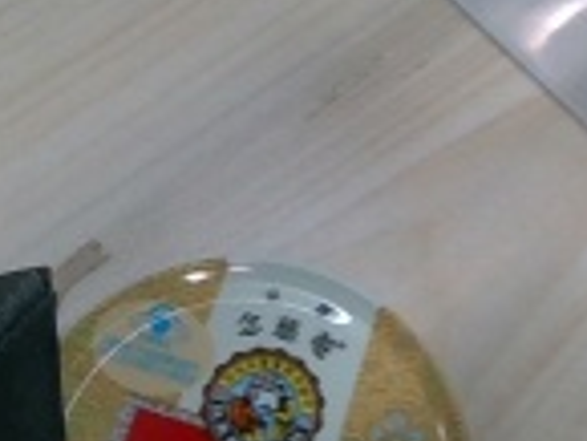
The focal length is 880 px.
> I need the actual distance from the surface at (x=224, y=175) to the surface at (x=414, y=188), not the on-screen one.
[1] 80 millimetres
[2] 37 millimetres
[2]
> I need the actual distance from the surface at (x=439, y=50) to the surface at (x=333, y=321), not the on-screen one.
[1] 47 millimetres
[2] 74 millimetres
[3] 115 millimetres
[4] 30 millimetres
[2]
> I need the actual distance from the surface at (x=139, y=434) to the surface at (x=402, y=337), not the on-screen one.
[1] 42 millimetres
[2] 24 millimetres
[1]
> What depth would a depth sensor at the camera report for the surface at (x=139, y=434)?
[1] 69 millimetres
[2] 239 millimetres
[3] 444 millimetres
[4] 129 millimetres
[4]
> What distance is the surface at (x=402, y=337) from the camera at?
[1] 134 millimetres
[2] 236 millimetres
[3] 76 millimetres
[1]
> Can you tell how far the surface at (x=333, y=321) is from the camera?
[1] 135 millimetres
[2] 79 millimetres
[1]
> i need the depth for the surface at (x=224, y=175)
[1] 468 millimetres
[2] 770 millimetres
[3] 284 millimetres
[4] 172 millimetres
[4]
